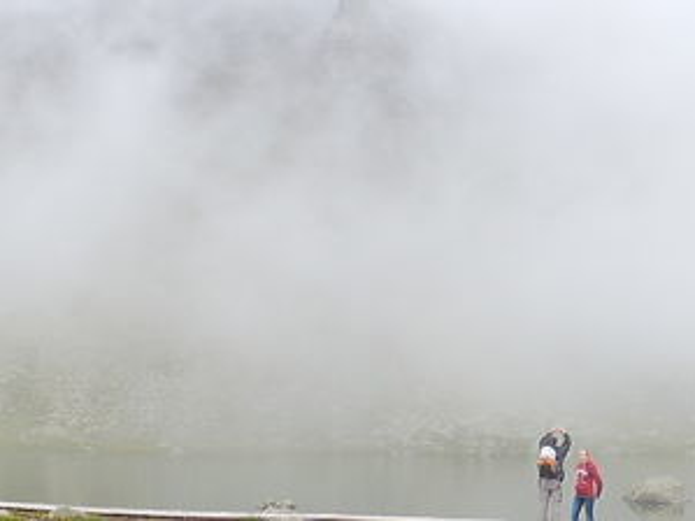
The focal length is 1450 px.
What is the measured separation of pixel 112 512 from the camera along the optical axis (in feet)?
170

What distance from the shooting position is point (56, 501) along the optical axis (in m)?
63.3

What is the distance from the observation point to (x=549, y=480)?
2026 inches

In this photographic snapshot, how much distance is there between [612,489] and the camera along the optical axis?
80.1m
